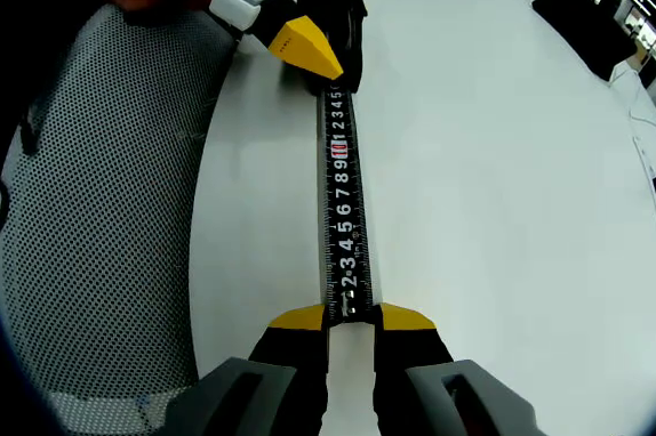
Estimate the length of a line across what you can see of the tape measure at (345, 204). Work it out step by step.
Real size ≈ 2.1 cm
Edges: (321, 206), (362, 203)
Size in pixels = √((362 - 321)² + (206 - 203)²) = 41 px
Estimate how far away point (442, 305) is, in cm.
12.1
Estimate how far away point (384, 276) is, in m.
0.129
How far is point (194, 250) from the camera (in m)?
0.135
